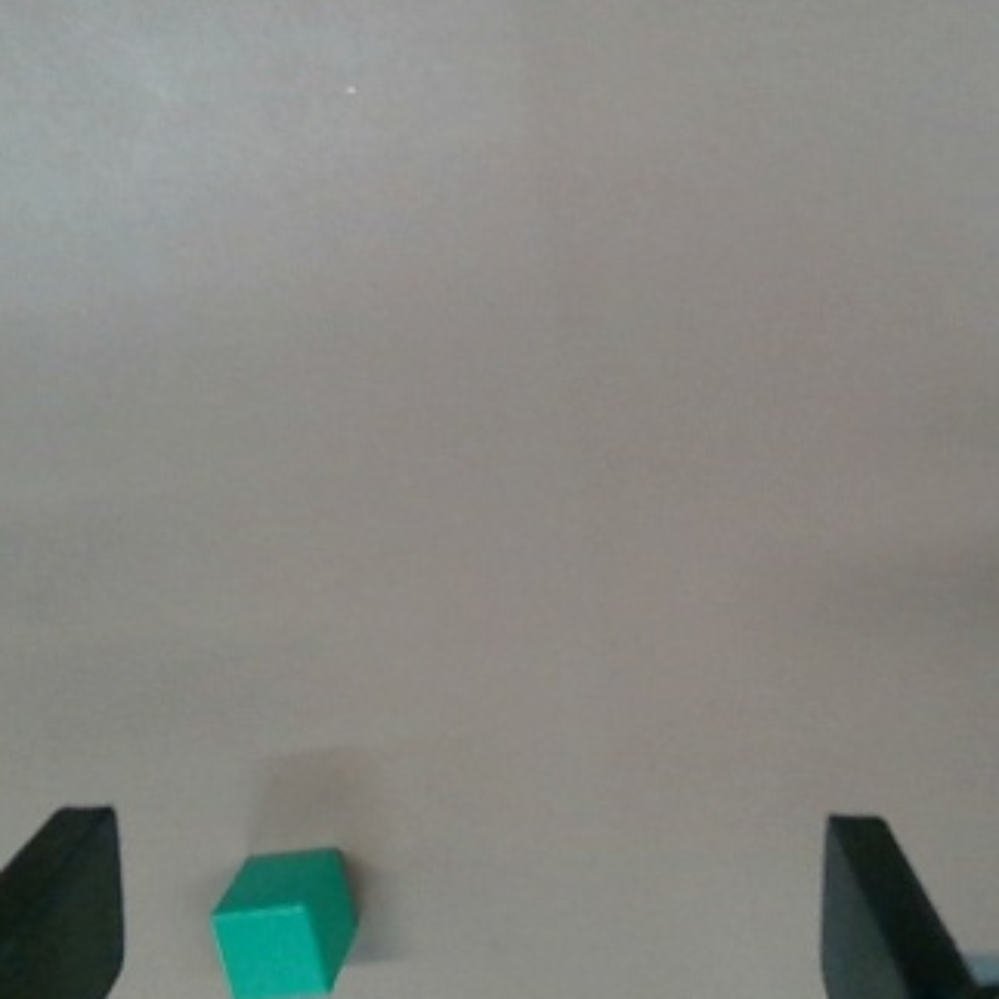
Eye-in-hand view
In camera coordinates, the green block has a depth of 0.553 m.
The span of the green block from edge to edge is 0.066 m.
